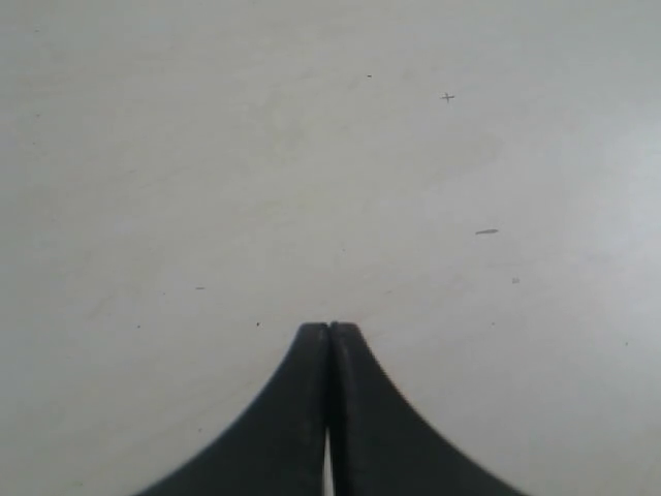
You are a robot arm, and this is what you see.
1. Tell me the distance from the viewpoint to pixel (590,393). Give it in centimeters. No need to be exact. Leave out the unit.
26
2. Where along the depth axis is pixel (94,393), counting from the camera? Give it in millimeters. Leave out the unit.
232
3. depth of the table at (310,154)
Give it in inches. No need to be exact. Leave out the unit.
12
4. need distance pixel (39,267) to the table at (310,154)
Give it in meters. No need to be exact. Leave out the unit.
0.16
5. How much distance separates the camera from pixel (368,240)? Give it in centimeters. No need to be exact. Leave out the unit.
29
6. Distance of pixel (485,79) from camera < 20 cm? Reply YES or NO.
NO
